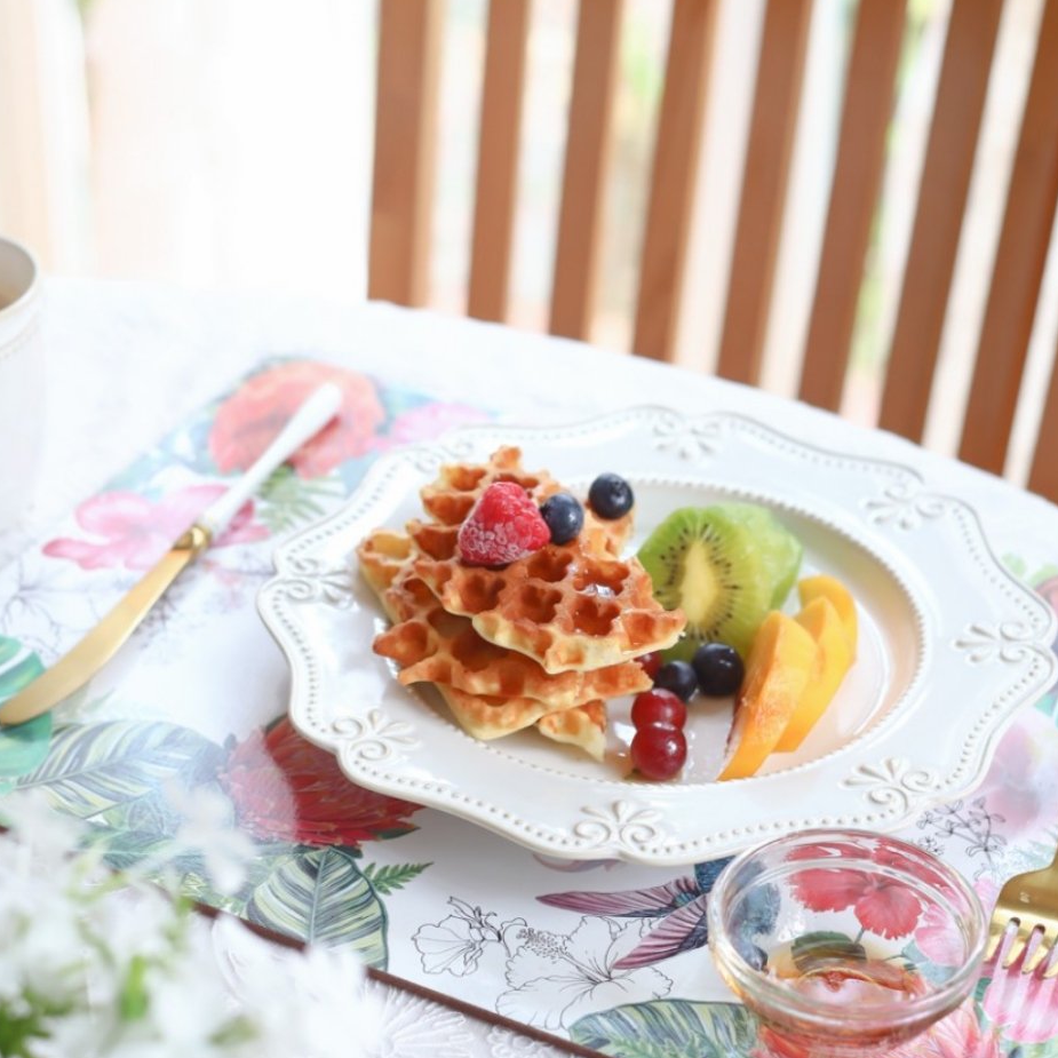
teleop here, will the clear glass bowl fit between the pads at 4 cm open? True or false?

False

What's the actual width across the mango slice at (x=770, y=691)? In cm, please. Round it. Tell me briefly.

I'd estimate 2 cm.

The golden waffle at (x=546, y=581) — real length? In cm, please. Round it. Tell me briefly.

close to 10 cm

How long is the white decorative plate at its longest point? In cm, please. Round it. Tell me briefly.

Around 26 cm, longest side.

